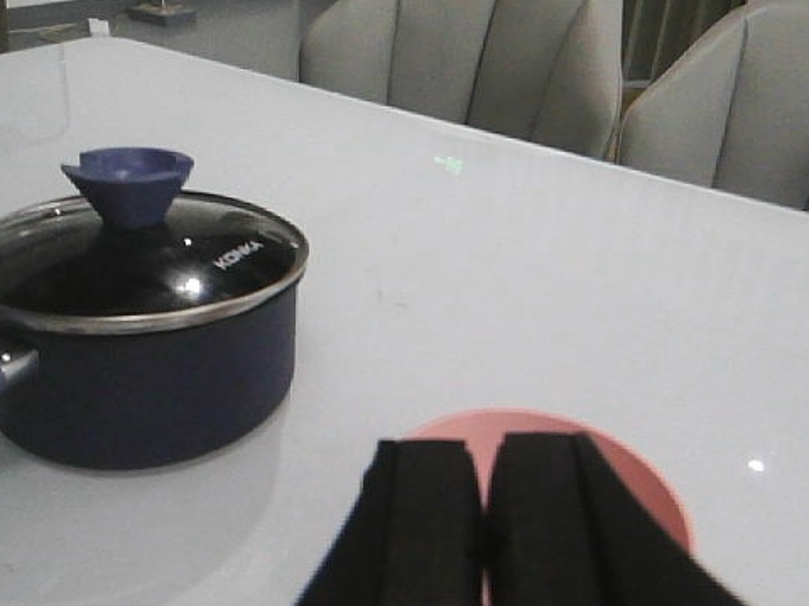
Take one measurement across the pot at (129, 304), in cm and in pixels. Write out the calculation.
Actual span ≈ 16.2 cm
Opposite edges: (98, 468), (136, 150)
Apparent span = √((136 - 98)² + (468 - 150)²) = 320 px
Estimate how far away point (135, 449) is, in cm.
40.7
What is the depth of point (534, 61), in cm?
119.2
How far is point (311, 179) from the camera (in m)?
0.778
